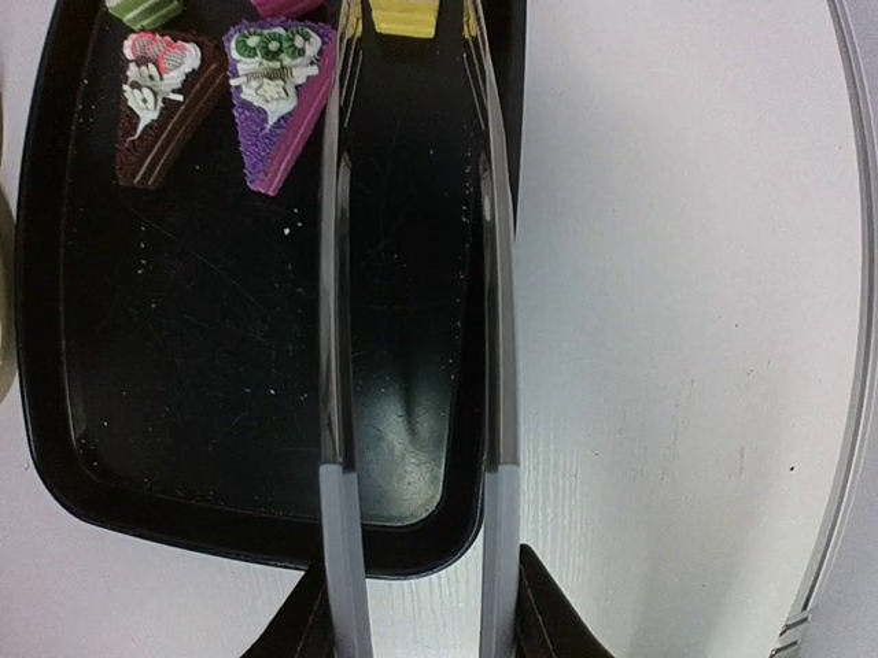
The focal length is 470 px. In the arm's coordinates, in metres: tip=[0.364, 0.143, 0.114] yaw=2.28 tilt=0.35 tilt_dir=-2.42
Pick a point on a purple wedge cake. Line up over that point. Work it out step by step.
Purple wedge cake: pixel (275, 96)
Going straight down, the gripper lands at: (427, 415)
Gap right in the image ≈ -0.055 m
Gap up in the image ≈ 0.132 m
Image right, in the arm's axes = (cos(yaw), sin(yaw)) = (cos(2.28), sin(2.28)) = (-0.651, 0.759)
Image up, in the arm's axes = (-sin(yaw), cos(yaw)) = (-0.759, -0.651)
Move = gap right × image right + gap up × image up = -0.055 × (-0.651, 0.759) + 0.132 × (-0.759, -0.651) = (-0.064, -0.128) m
Goal = tip + move = (0.364, 0.143) + (-0.064, -0.128) = (0.300, 0.015) m
Distance to move = √((-0.064)² + (-0.128)²) = 0.143 m
Already lined up (within 0.02 m)? 0.143 ≥ 0.02, so no
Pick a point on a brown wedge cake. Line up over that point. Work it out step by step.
Brown wedge cake: pixel (150, 102)
Going straight down, the gripper lands at: (427, 415)
Gap right in the image ≈ -0.111 m
Gap up in the image ≈ 0.138 m
Image right, in the arm's axes = (cos(yaw), sin(yaw)) = (cos(2.28), sin(2.28)) = (-0.651, 0.759)
Image up, in the arm's axes = (-sin(yaw), cos(yaw)) = (-0.759, -0.651)
Move = gap right × image right + gap up × image up = -0.111 × (-0.651, 0.759) + 0.138 × (-0.759, -0.651) = (-0.032, -0.174) m
Goal = tip + move = (0.364, 0.143) + (-0.032, -0.174) = (0.332, -0.031) m
Distance to move = √((-0.032)² + (-0.174)²) = 0.177 m
Already lined up (within 0.02 m)? 0.177 ≥ 0.02, so no
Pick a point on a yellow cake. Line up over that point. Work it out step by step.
Yellow cake: pixel (406, 18)
Going straight down, the gripper lands at: (427, 415)
Gap right in the image ≈ -0.006 m
Gap up in the image ≈ 0.173 m
Image right, in the arm's axes = (cos(yaw), sin(yaw)) = (cos(2.28), sin(2.28)) = (-0.651, 0.759)
Image up, in the arm's axes = (-sin(yaw), cos(yaw)) = (-0.759, -0.651)
Move = gap right × image right + gap up × image up = -0.006 × (-0.651, 0.759) + 0.173 × (-0.759, -0.651) = (-0.127, -0.117) m
Goal = tip + move = (0.364, 0.143) + (-0.127, -0.117) = (0.237, 0.026) m
Distance to move = √((-0.127)² + (-0.117)²) = 0.173 m
Already lined up (within 0.02 m)? 0.173 ≥ 0.02, so no
